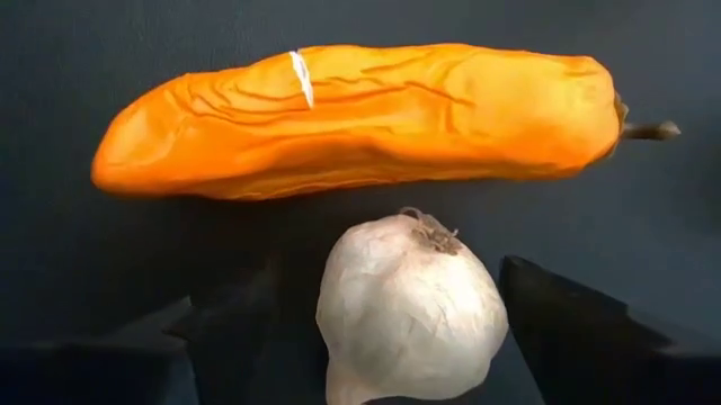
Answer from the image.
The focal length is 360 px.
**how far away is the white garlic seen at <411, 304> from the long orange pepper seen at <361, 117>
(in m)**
0.046

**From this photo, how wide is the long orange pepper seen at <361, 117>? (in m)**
0.035

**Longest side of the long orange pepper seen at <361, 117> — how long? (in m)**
0.121

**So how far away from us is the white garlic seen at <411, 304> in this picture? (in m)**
0.087

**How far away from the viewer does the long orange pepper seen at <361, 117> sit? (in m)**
0.085

